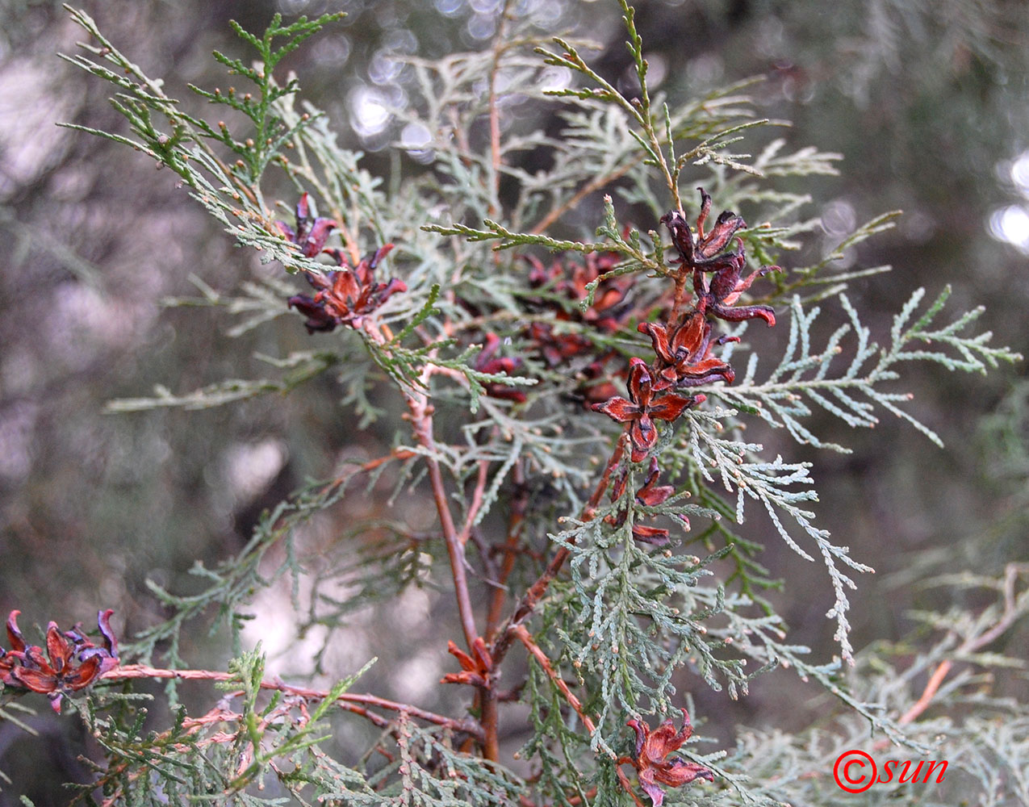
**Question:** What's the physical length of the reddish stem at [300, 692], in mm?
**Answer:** About 85 millimetres.

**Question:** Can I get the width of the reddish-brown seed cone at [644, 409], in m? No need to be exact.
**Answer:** About 0.02 metres.

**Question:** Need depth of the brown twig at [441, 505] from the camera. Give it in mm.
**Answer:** I'd say 236 millimetres.

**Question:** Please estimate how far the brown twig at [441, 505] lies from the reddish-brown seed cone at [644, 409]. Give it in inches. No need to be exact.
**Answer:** It's about 3 inches.

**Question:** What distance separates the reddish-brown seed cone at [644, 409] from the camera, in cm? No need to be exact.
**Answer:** It's about 19 centimetres away.

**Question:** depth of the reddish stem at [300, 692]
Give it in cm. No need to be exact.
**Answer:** It's about 21 centimetres away.

